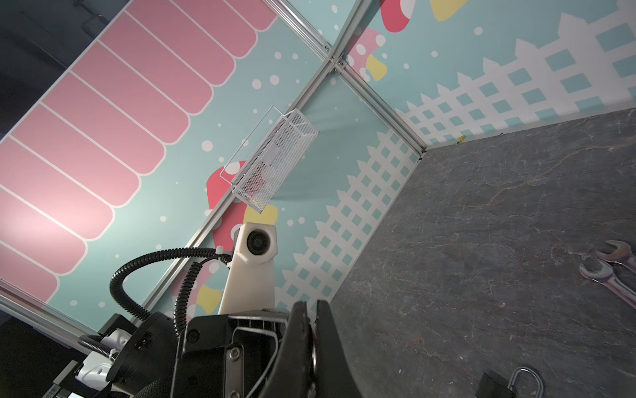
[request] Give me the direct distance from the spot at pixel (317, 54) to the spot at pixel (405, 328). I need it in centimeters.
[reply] 73.4 centimeters.
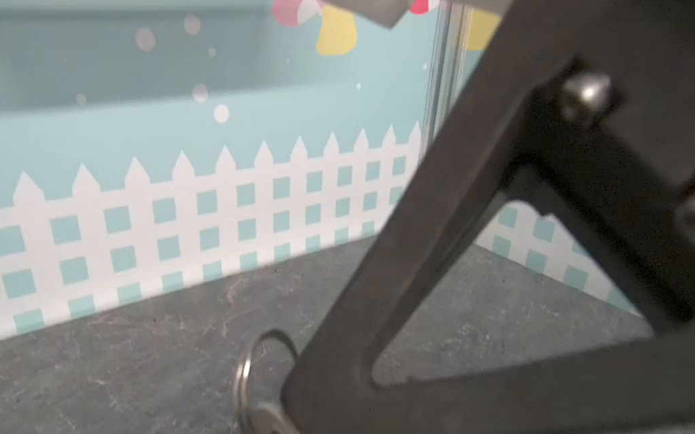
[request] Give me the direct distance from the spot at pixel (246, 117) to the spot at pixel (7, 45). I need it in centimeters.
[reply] 27.8 centimeters.
